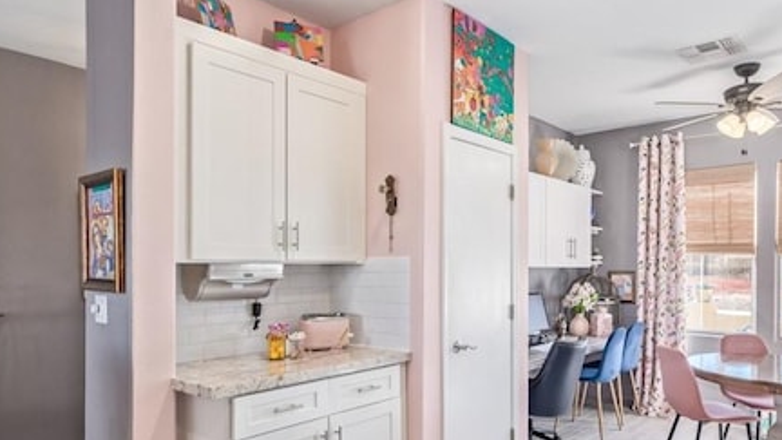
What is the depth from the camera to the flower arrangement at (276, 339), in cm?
263.5
